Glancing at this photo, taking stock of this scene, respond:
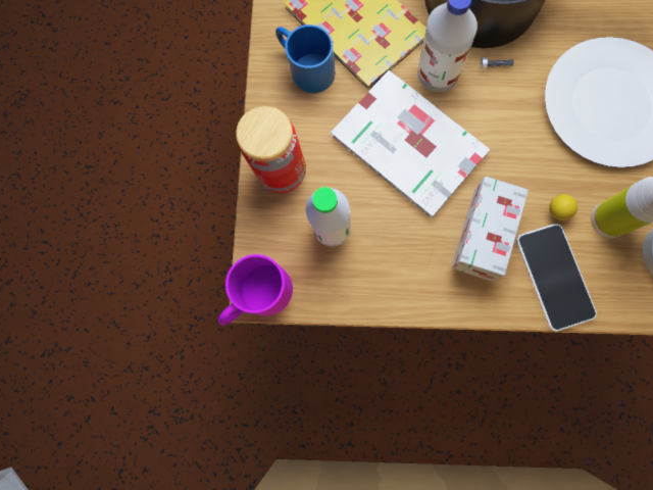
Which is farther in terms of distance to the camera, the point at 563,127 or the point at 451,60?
the point at 563,127

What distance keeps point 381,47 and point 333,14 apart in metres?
0.099

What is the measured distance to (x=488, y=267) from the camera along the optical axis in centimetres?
66.7

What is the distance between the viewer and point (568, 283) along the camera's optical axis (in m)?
0.714

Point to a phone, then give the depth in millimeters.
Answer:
(556, 278), 716 millimeters

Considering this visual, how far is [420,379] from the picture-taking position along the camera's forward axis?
1.298 meters

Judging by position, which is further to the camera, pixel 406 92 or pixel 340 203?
pixel 406 92

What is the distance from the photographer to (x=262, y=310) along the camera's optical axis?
662 mm

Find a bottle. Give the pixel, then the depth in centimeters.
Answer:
(640, 204), 61.0 centimeters

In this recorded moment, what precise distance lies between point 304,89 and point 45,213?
3.338 feet

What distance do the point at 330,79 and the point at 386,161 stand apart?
0.163m

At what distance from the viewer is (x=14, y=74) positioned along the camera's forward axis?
5.088ft

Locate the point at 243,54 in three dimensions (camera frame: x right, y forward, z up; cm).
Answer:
(-24.9, 151.4, 57.5)

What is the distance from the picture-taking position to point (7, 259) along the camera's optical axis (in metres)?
1.441

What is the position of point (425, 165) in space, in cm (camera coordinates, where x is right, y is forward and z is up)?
(15.5, 75.6, 12.2)

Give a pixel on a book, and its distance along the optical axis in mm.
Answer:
[409,143], 765 mm

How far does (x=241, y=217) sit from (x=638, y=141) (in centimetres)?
63.5

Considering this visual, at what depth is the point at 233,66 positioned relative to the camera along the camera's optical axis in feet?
4.948

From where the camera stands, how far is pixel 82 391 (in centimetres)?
135.6
